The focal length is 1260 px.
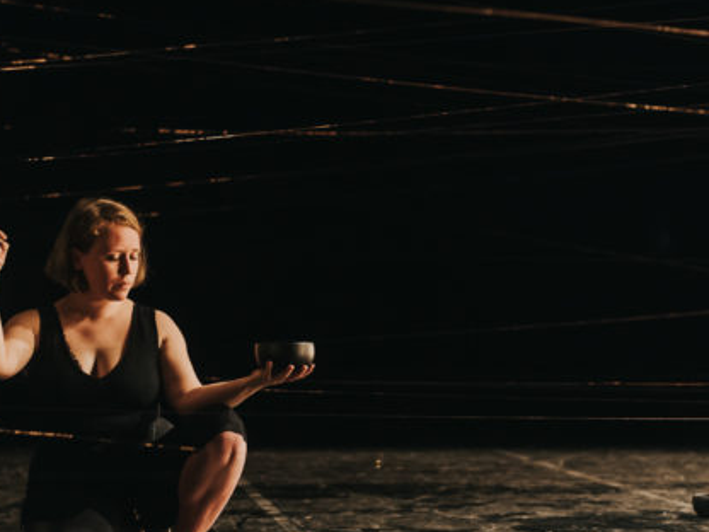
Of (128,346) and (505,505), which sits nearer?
(128,346)

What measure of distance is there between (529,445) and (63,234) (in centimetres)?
558

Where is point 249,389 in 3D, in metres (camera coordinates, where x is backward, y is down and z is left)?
(-3.47, 0.34, 0.29)

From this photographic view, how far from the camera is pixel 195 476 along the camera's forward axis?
364cm

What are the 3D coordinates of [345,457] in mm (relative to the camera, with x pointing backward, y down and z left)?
(-7719, 1177, 58)

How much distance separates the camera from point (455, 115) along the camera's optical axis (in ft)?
29.4

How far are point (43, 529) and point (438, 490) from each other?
9.30 feet

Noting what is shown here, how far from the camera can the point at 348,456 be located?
25.7 ft

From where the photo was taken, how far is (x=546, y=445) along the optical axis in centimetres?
878

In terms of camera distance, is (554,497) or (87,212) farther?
(554,497)

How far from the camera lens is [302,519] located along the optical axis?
16.5 ft

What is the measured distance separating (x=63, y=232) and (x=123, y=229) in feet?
0.65

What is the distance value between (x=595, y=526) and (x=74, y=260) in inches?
92.2

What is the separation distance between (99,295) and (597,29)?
596 centimetres

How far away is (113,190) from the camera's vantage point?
30.0ft

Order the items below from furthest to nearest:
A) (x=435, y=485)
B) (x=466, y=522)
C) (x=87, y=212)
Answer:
(x=435, y=485) → (x=466, y=522) → (x=87, y=212)

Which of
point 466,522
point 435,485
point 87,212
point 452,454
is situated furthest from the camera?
point 452,454

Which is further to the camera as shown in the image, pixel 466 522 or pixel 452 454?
pixel 452 454

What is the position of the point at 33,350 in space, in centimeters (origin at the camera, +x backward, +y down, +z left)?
(-364, 25, 94)

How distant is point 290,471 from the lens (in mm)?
6845

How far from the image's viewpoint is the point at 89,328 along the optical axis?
369cm

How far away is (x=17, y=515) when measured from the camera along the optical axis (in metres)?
5.02

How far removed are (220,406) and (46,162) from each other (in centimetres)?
606
